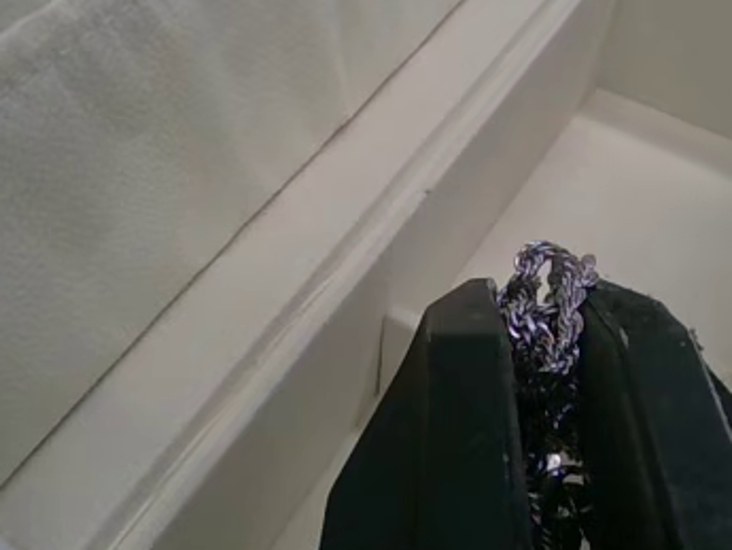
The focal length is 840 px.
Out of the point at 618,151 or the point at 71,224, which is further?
the point at 618,151

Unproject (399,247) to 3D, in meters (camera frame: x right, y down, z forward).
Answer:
(0.006, -0.005, 0.157)

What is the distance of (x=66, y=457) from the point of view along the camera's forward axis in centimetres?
12.4

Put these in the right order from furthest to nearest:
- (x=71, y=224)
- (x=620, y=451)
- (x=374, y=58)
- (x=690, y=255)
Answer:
(x=690, y=255)
(x=374, y=58)
(x=71, y=224)
(x=620, y=451)

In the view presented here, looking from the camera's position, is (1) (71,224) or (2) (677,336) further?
(1) (71,224)

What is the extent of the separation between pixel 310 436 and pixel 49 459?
0.145ft

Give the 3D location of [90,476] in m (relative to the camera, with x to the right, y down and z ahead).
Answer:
(-0.038, 0.028, 0.123)

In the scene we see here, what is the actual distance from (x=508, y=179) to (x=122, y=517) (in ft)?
0.402

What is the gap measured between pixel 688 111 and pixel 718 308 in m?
0.069

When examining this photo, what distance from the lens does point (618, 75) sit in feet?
0.796

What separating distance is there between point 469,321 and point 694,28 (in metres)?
0.181

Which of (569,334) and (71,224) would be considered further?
(71,224)

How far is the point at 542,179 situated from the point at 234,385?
0.123m

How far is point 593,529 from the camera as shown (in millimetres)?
79

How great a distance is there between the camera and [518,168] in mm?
210

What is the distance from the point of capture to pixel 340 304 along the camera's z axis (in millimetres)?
142

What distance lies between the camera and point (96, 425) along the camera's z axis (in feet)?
0.419

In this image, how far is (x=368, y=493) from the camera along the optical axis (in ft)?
0.225

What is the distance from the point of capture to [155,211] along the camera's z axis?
13.1cm

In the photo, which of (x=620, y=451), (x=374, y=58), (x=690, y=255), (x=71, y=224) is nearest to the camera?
(x=620, y=451)

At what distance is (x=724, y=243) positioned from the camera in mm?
216

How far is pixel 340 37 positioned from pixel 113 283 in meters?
0.065

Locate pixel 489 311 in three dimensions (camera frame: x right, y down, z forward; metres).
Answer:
(0.013, 0.004, 0.084)
